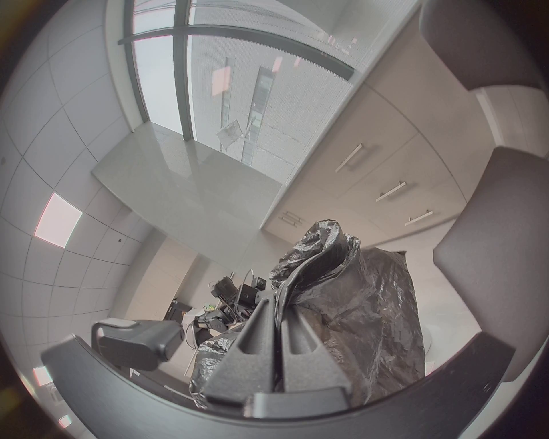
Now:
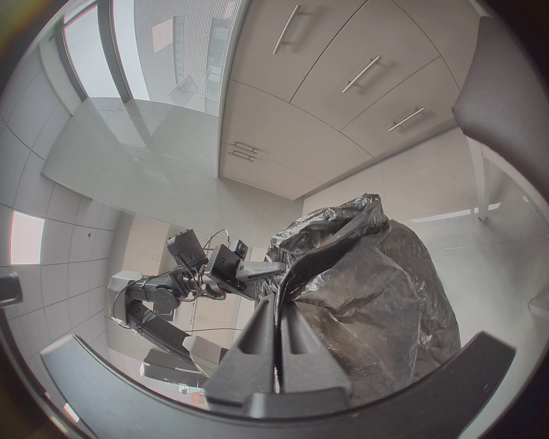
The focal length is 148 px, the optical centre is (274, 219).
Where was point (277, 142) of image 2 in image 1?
[320, 219]
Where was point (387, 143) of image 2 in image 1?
[403, 230]
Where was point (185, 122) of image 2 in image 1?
[239, 174]
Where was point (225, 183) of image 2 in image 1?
[266, 235]
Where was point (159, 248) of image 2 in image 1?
[182, 271]
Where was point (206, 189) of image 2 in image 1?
[250, 238]
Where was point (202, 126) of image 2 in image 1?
[252, 181]
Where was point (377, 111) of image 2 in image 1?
[398, 212]
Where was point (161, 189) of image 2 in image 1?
[211, 230]
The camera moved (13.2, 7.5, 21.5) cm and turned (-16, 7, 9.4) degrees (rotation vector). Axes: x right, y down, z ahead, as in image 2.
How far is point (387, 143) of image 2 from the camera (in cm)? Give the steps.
Same point in image 1: (403, 230)
Lens distortion: too large to triangulate
Estimated depth ≈ 46.5 cm
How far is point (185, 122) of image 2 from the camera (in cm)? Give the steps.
Same point in image 1: (239, 174)
Lens distortion: too large to triangulate
Estimated depth ≈ 100.0 cm
